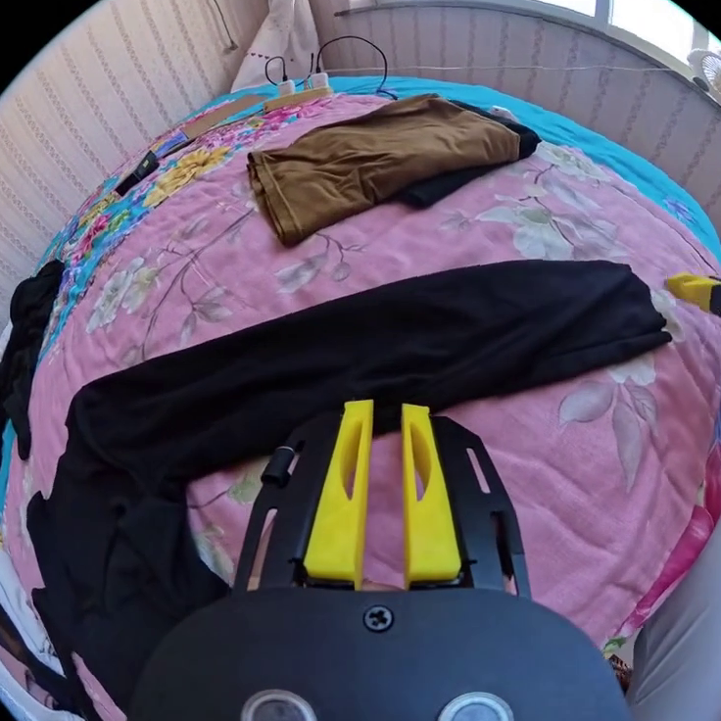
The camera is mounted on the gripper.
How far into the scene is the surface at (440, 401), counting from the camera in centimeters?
17.9 centimetres.
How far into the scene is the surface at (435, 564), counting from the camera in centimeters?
5.4 centimetres.
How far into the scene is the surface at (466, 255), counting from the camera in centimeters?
23.2 centimetres.
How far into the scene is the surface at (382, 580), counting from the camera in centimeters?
13.4 centimetres.
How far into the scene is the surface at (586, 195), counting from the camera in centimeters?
26.0 centimetres.
